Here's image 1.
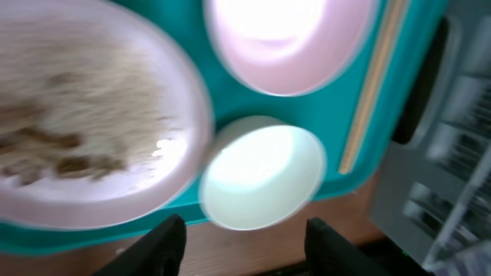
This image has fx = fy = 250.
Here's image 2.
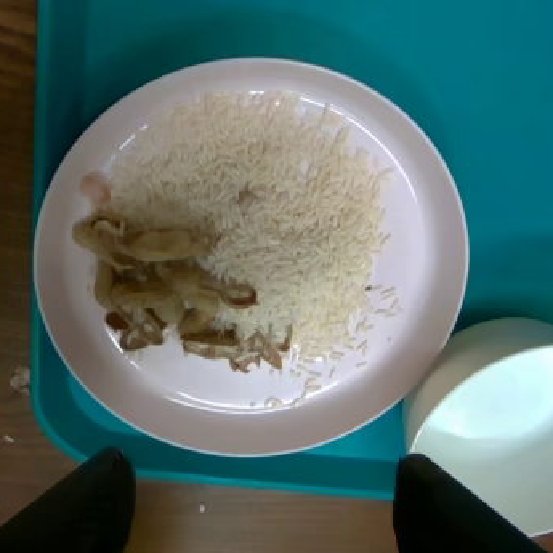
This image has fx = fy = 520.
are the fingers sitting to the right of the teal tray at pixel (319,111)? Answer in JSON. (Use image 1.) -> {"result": false}
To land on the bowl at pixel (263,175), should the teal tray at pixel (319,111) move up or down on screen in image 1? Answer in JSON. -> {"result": "down"}
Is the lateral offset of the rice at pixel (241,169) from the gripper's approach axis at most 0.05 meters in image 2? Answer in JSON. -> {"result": true}
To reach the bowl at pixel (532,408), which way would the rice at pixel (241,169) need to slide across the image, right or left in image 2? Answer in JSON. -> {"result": "right"}
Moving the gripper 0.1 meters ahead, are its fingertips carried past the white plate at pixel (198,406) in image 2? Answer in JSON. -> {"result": false}
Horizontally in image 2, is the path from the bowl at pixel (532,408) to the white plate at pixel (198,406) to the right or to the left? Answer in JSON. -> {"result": "left"}
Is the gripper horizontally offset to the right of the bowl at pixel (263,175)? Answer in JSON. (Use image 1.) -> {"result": false}
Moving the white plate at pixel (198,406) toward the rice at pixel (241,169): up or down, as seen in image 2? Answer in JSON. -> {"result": "up"}
